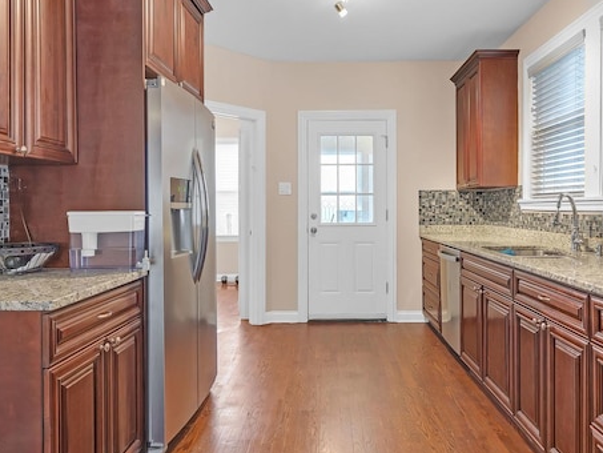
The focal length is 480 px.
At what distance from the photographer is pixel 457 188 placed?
4.63 m

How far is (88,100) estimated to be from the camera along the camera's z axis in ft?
7.24

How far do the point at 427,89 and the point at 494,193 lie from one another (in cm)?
123

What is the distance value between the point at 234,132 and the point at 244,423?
5.32 m

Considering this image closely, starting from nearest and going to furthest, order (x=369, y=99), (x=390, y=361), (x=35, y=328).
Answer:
(x=35, y=328) < (x=390, y=361) < (x=369, y=99)

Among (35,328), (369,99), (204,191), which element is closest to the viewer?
(35,328)

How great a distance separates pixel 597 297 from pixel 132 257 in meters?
1.88

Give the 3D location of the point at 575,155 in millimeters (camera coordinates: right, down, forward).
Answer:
(1815, -471, 3014)

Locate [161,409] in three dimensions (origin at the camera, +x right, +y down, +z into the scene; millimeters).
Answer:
(-631, 833, 2245)

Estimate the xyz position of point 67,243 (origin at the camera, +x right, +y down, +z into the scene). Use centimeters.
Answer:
(-105, 7, 223)

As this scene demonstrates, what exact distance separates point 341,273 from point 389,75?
6.75 feet

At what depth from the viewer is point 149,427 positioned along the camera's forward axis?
2.24 m

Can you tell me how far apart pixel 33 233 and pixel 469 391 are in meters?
2.58

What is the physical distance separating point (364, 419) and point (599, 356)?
1369 mm

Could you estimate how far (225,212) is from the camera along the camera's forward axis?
7457mm

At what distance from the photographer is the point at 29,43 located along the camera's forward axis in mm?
1926

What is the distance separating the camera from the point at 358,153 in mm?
4767

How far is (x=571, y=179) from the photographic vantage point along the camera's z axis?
3.06 m

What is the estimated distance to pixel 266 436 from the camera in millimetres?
2474

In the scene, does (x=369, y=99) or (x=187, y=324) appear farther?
(x=369, y=99)

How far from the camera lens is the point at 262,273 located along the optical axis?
4.76 meters

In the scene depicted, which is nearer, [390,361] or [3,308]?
[3,308]

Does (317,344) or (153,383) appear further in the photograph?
(317,344)
